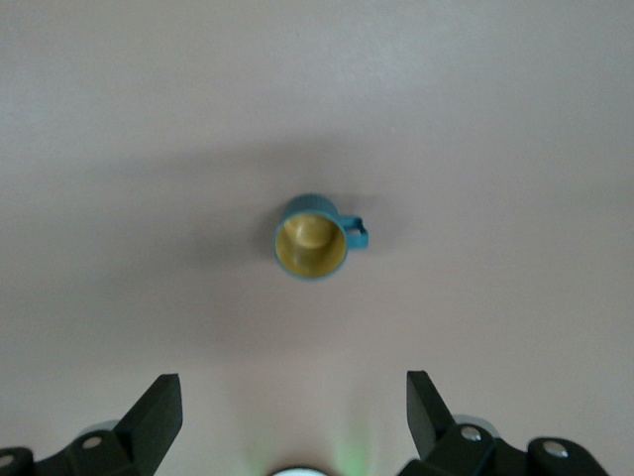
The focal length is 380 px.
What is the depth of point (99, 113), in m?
0.46
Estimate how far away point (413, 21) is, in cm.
42.6
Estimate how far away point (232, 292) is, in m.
0.54
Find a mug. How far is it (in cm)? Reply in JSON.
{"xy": [313, 240], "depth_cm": 51.0}
